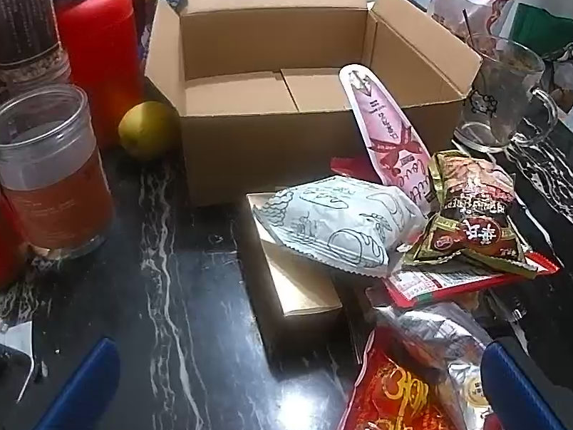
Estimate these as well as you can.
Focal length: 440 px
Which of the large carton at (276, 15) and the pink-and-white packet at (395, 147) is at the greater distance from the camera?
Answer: The large carton
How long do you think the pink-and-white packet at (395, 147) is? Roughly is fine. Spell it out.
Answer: Twelve centimetres
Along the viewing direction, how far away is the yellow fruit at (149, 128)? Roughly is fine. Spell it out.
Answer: Thirty-seven centimetres
